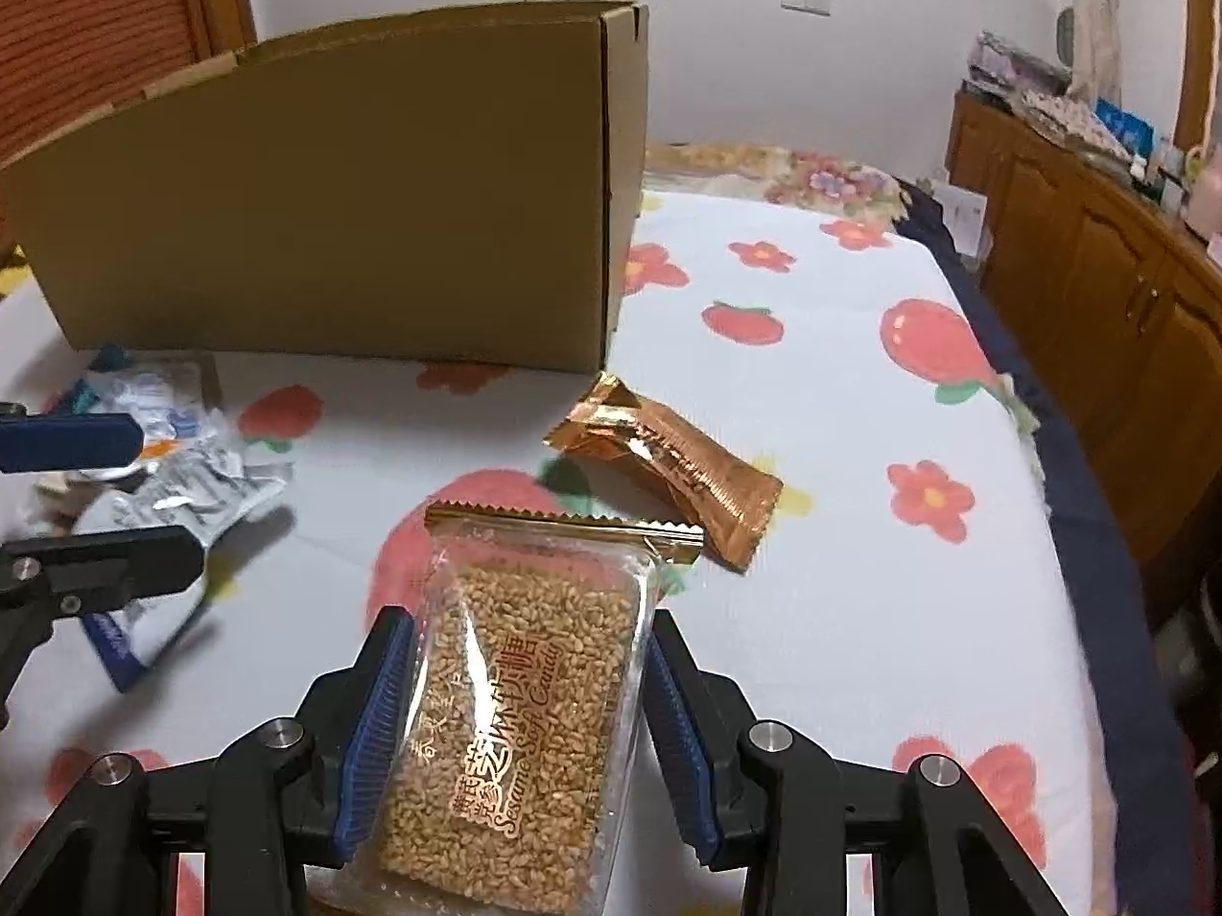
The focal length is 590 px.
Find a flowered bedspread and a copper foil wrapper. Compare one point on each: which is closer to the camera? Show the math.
Flowered bedspread: at (899, 616), depth ≈ 13.4 cm
Copper foil wrapper: at (616, 426), depth ≈ 16.8 cm
Compare the depths: 13.4 < 16.8
Closer to the camera: flowered bedspread
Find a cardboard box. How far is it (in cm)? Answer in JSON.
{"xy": [419, 183], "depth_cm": 16.4}
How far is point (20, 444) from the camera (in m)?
0.127
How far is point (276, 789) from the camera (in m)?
0.065
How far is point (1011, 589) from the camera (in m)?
0.133
